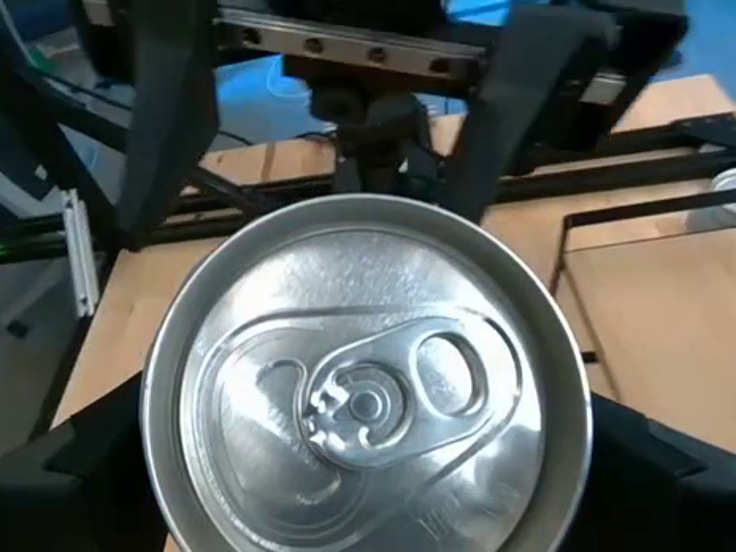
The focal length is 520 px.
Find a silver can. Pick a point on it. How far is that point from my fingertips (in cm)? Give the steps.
Where the fingertips would meet: pixel (353, 373), depth ≈ 10.9 cm
Silver can: pixel (365, 394), depth ≈ 6.1 cm
Forward = object depth − fingertip depth = 6.1 − 10.9 = -4.8 cm
Right of the fingertips ≈ -0.3 cm
Down from the fingertips ≈ -0.6 cm
Total distance = √(forward² + right² + down²) = √((-4.8)² + (-0.3)² + (-0.6)²) = 4.8 cm
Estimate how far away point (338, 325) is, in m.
0.063
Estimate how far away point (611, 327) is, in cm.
30.5
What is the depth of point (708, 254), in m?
0.319
